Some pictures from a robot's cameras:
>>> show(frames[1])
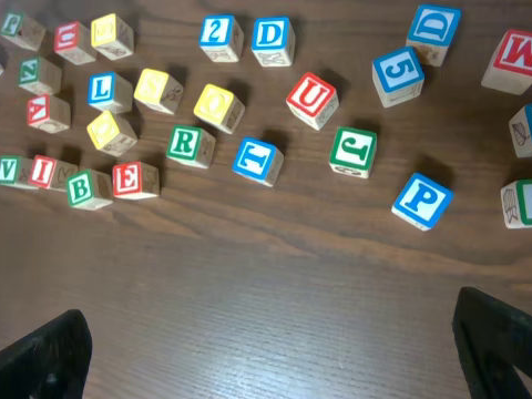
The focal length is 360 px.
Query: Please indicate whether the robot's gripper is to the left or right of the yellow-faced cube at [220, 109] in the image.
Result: right
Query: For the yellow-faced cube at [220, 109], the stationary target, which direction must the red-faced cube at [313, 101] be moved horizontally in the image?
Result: left
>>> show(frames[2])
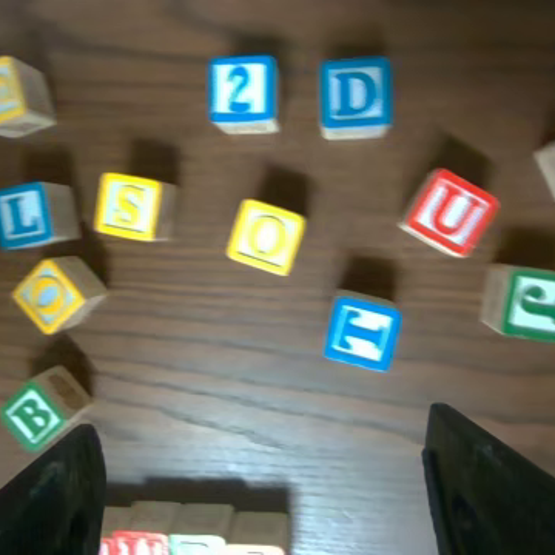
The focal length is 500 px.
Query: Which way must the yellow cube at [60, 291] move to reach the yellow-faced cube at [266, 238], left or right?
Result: right
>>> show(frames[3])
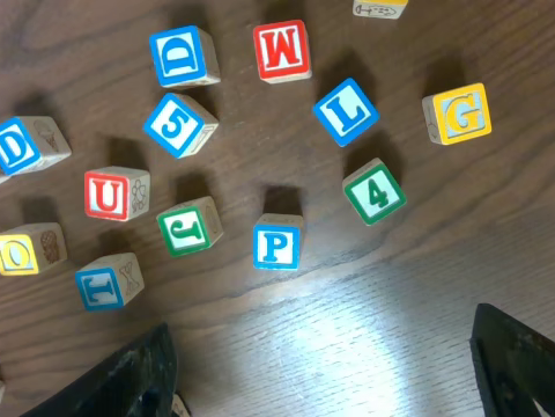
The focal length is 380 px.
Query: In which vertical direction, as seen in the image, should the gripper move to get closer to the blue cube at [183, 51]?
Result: up
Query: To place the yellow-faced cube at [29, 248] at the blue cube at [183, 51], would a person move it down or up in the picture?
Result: up
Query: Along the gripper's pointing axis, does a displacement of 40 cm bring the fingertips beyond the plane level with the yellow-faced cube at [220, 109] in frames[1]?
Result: yep
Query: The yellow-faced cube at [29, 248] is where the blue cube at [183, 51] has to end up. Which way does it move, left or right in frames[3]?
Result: left
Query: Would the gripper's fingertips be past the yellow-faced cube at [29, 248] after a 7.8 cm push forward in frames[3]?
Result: nope
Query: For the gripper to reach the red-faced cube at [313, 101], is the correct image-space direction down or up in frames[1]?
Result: up
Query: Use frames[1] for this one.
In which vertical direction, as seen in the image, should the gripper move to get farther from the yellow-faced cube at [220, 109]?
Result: down
